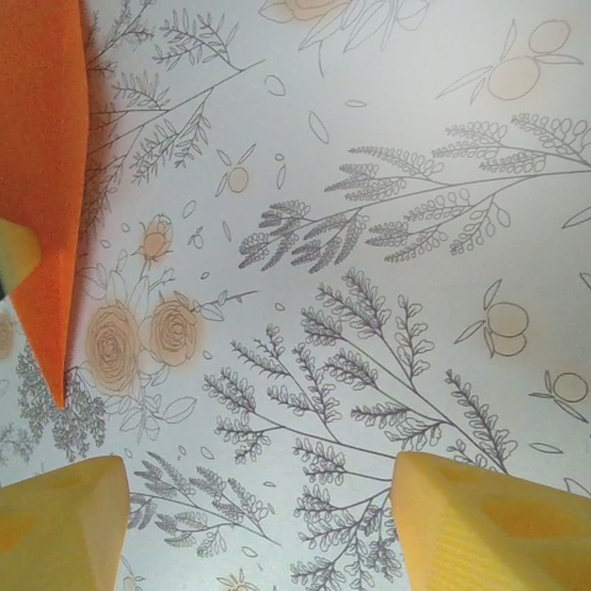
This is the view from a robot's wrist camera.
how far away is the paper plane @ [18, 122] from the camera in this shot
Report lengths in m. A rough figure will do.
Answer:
0.23
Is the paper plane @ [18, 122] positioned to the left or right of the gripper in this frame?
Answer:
left
